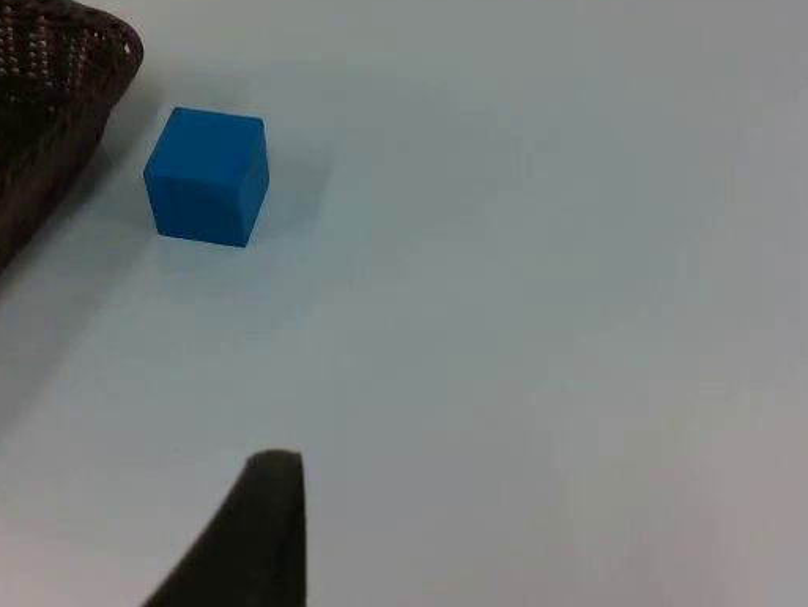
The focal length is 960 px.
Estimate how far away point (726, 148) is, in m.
0.548
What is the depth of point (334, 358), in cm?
46.0
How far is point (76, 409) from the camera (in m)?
0.444
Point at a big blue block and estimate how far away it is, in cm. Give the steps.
Position in the image: (207, 177)
Opposite edges: (197, 240), (215, 112)
Size in pixels = √((215 - 197)² + (240 - 112)²) = 129 px
True size ≈ 6.8 cm
Distance = focal length × true size / size in pixels = 960 × 6.8 / 129 = 50.6 cm
